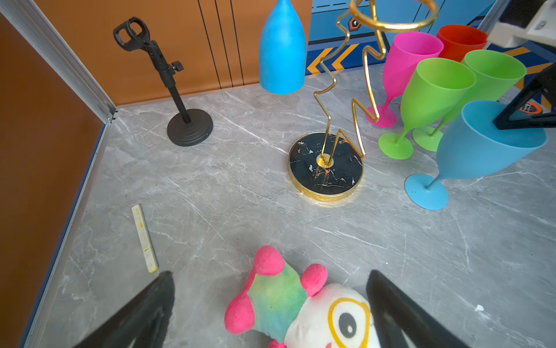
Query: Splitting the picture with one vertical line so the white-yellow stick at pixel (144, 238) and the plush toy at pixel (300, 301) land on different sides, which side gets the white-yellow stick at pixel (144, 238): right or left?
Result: left
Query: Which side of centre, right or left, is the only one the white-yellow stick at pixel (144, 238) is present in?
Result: left
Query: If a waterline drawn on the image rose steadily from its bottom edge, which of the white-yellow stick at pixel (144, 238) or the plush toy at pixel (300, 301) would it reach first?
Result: the plush toy
